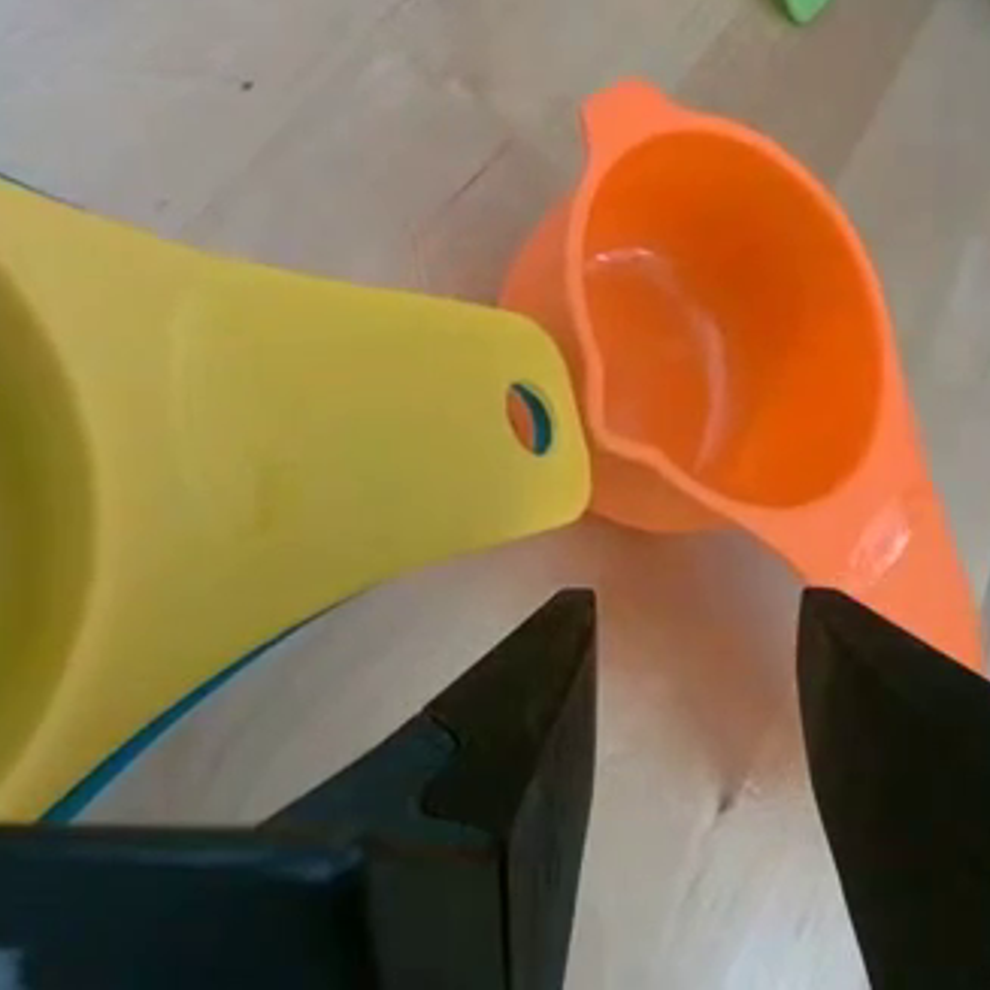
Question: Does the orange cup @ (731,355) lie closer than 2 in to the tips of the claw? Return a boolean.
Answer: false

